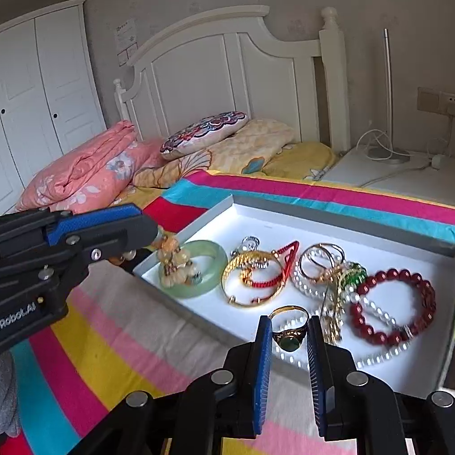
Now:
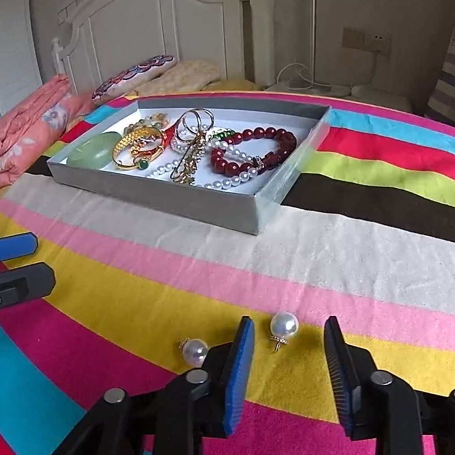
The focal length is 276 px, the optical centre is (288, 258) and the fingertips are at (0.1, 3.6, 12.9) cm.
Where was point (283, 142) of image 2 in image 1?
[426, 300]
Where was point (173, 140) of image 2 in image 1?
[295, 274]
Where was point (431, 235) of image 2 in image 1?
out of view
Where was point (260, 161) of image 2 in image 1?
[409, 332]
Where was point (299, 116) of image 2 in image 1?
[426, 251]
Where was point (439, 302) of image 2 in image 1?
out of view
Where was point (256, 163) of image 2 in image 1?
[405, 335]
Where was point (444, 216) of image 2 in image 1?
out of view
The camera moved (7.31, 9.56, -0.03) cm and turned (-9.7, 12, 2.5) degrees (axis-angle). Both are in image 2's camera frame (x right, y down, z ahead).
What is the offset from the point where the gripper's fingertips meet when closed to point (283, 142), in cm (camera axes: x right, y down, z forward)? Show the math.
In image 1: (426, 300)
Lens distortion: too large to triangulate
Depth by eye ≈ 22.9 cm
Right of the camera ≈ -0.4 cm
Down from the camera ≈ -10.2 cm
From the fingertips = (right, down, depth) - fingertips = (-0.4, -10.2, 22.9) - (0.1, 3.6, 12.9) = (-0.5, -13.8, 10.0) cm
Would the fingertips close on that exact spot? no
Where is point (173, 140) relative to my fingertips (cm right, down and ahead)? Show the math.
In image 1: (295, 274)
Lens distortion: too large to triangulate
Depth by eye ≈ 25.5 cm
Right of the camera ≈ -12.2 cm
Down from the camera ≈ -12.4 cm
From the fingertips = (right, down, depth) - fingertips = (-12.2, -12.4, 25.5) - (0.1, 3.6, 12.9) = (-12.3, -16.0, 12.6) cm
Would the fingertips close on that exact spot? no
